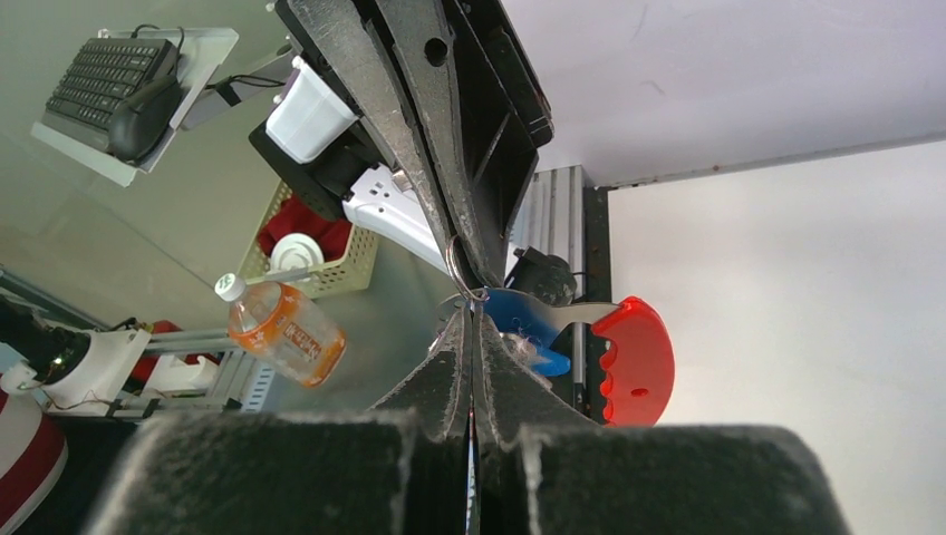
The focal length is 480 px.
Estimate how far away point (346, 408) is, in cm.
64.1
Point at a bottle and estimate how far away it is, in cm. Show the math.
Pixel: (280, 328)
Edge pixels: (255, 355), (298, 291)
Span in the image = sqrt((298 - 255)^2 + (355 - 291)^2) = 77 px
Actual span: about 9.2 cm
Depth = focal length * actual span / span in the image = 480 * 9.2 / 77 = 57.4 cm
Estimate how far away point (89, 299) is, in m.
1.75
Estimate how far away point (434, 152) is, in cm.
15.9
